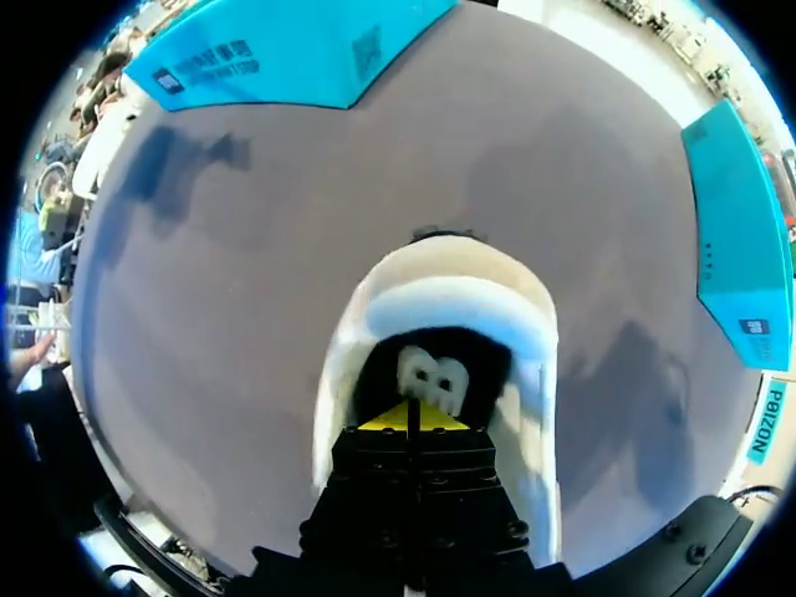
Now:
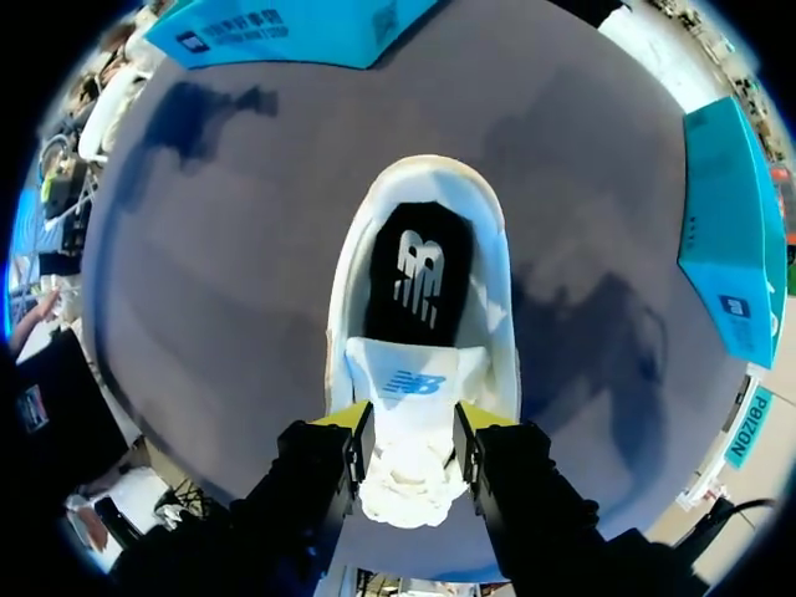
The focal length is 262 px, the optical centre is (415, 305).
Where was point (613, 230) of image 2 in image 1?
[630, 274]
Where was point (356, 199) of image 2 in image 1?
[339, 269]
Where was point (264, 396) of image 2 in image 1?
[254, 480]
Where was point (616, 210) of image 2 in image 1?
[631, 251]
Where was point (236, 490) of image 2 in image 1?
[235, 559]
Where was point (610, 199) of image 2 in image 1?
[623, 239]
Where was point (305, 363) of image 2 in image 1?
[295, 453]
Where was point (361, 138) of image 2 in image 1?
[342, 193]
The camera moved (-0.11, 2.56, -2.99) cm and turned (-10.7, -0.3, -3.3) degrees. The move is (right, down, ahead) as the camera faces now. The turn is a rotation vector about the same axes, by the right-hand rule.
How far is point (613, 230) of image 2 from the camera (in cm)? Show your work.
In image 1: (630, 274)
Lens distortion: too large to triangulate
Depth by eye ≈ 19.5 cm
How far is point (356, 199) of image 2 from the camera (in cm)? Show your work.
In image 1: (339, 269)
Lens distortion: too large to triangulate
Depth by eye ≈ 19.3 cm
